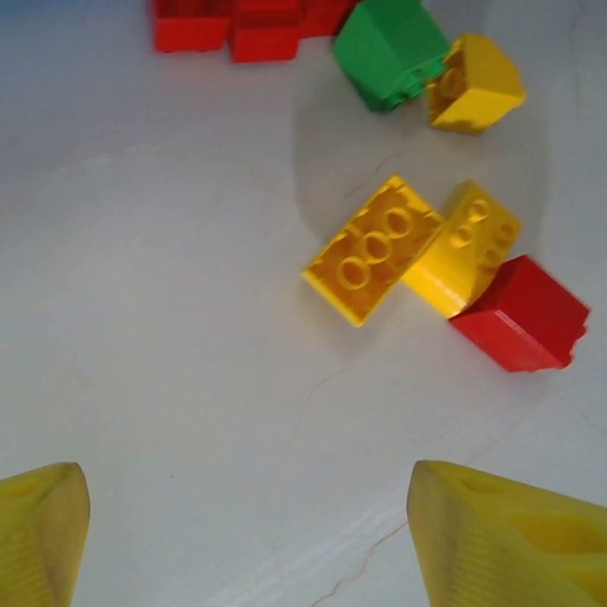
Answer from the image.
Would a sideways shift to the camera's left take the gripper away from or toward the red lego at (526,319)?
away from

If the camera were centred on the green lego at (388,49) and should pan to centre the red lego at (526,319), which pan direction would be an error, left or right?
left

